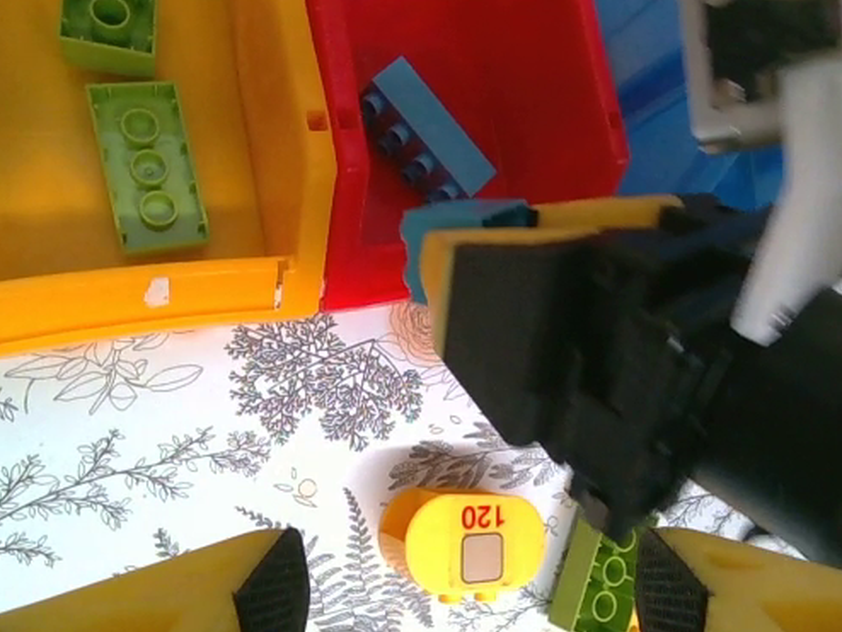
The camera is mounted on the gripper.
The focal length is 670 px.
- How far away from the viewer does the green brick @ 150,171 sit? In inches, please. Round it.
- From where the picture was taken, the green brick @ 150,171 is about 10 inches away.
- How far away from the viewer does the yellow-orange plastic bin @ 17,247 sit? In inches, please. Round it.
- From where the picture was taken, the yellow-orange plastic bin @ 17,247 is about 9 inches away.
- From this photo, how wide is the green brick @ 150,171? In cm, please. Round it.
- Measured across, the green brick @ 150,171 comes to 3 centimetres.
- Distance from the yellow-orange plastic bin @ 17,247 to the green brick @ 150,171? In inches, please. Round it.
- As the crow flies, the green brick @ 150,171 to the yellow-orange plastic bin @ 17,247 is 2 inches.
